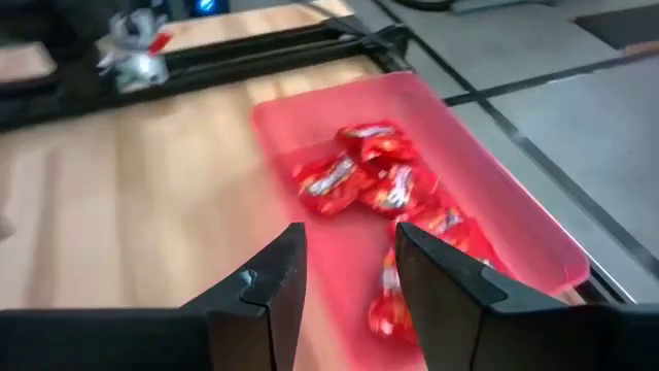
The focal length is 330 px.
Prompt: Which is closer to where the photo was taken from, point (195, 34) or point (538, 227)?
Response: Point (538, 227)

Prompt: Which sits closer to the camera, point (38, 20) or point (583, 160), in this frame?
Response: Point (38, 20)

Prompt: Can you measure point (538, 227) to point (318, 246), in inches? Round it. Spell it out.
Response: Seven inches

Prompt: Estimate how far from the lens point (603, 24) is. (Unit: inches) Round it. Spell it out.
Response: Ninety-three inches

Prompt: Quick one: depth of point (318, 246), in inches? Round it. Spell it out.
Response: Twelve inches

Prompt: Could you estimate how far point (478, 77) is from the camera, in inches? Round it. Spell it out.
Response: Seventy-six inches

